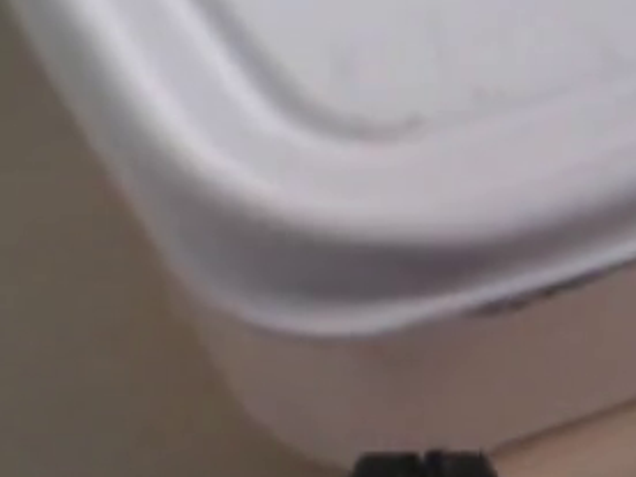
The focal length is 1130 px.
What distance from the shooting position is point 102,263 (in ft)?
0.574

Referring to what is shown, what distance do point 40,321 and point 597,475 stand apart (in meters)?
0.083

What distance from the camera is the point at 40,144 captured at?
189 millimetres

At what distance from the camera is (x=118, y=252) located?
0.578ft

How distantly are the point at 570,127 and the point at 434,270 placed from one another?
21mm

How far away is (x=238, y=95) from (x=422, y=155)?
0.058 ft

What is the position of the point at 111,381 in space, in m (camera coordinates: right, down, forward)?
(-0.029, 0.020, 0.164)

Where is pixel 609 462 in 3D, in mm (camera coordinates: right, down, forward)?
(40, 31, 154)

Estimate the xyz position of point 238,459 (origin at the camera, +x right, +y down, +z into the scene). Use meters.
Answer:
(-0.011, 0.030, 0.156)

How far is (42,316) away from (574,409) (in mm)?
78

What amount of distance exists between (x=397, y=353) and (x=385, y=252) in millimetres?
16

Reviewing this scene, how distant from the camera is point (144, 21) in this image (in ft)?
0.360

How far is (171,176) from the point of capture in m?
0.100

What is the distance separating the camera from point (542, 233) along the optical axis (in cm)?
10.0

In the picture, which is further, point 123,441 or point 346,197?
point 123,441

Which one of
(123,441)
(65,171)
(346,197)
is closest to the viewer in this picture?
(346,197)

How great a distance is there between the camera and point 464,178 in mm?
102

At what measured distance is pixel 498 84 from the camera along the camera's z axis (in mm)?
110

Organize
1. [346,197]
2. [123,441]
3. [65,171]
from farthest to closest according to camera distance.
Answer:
1. [65,171]
2. [123,441]
3. [346,197]

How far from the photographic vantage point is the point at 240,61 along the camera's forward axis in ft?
0.355

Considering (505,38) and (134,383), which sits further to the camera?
(134,383)

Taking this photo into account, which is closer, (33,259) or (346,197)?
(346,197)

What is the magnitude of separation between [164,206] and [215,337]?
62 mm
